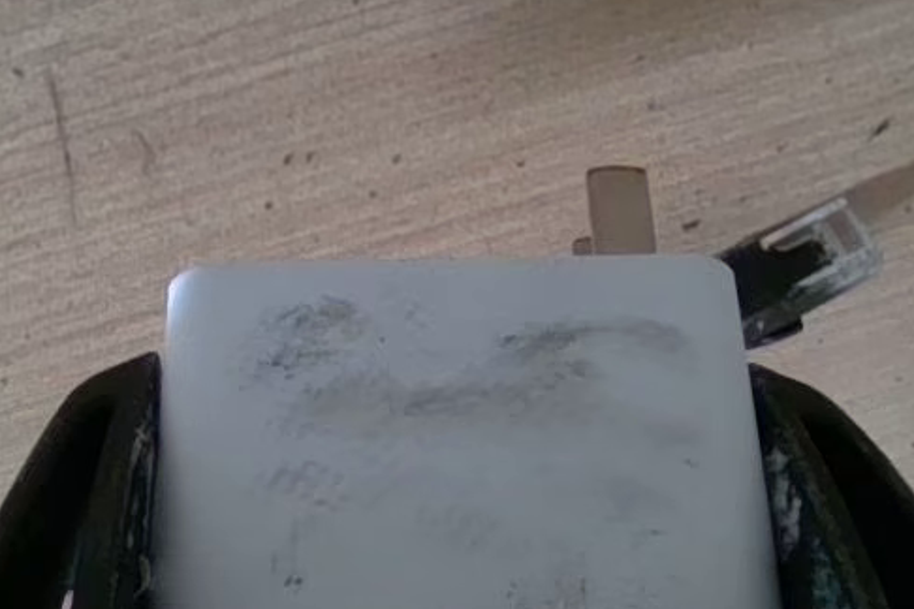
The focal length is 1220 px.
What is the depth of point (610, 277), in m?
0.12
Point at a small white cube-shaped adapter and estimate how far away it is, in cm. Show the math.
Position in the image: (465, 564)
Edge pixels: (157, 516), (766, 506)
Apparent size = √((766 − 157)² + (516 − 506)²) = 609 px
Physical size ≈ 5.5 cm
Depth = focal length × physical size ÷ apparent size = 1220 × 5.5 ÷ 609 = 11.0 cm
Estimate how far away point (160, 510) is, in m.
0.11
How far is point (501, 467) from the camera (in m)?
0.11
